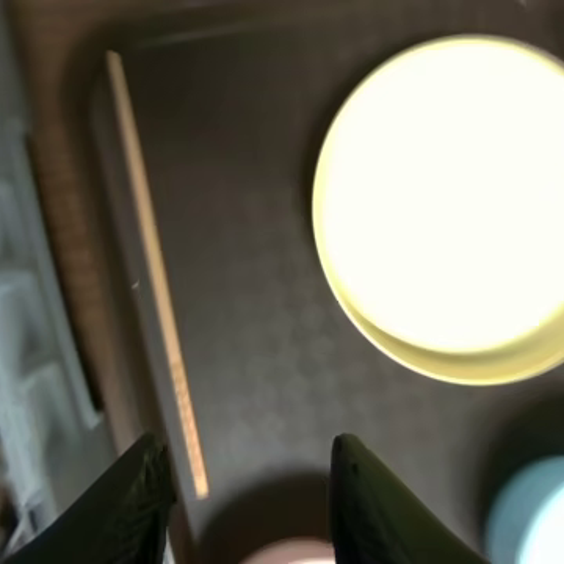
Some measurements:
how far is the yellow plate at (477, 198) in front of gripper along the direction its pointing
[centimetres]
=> 21.0 centimetres
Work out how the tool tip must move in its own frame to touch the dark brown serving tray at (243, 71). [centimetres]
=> 0.1 centimetres to the right, then 5.4 centimetres up, then 22.8 centimetres forward
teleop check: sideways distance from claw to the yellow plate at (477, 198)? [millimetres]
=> 134 millimetres to the right
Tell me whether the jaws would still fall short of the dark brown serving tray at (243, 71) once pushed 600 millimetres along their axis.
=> no
